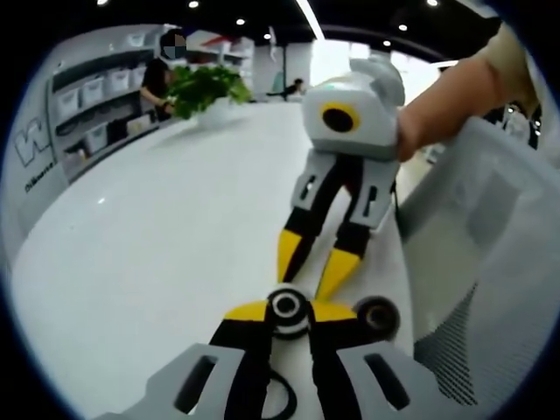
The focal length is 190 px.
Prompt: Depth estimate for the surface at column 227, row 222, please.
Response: ~221 mm

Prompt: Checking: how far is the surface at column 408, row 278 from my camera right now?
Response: ~156 mm

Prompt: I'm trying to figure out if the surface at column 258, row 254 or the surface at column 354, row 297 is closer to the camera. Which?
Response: the surface at column 354, row 297

